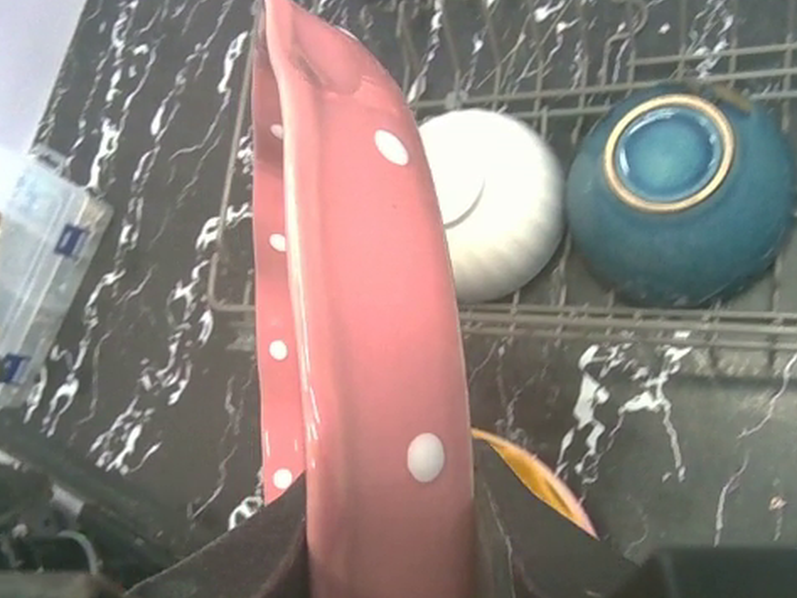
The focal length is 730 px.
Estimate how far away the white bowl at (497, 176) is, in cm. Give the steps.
True size ≈ 10.5 cm
Edges: (481, 110), (521, 287)
Apparent size = sqrt((521 - 481)^2 + (287 - 110)^2) = 181 px
Distance = focal length * true size / apparent size = 730 * 10.5 / 181 = 42.3 cm
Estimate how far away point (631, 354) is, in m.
0.426
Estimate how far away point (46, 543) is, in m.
0.539
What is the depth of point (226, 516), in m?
0.527
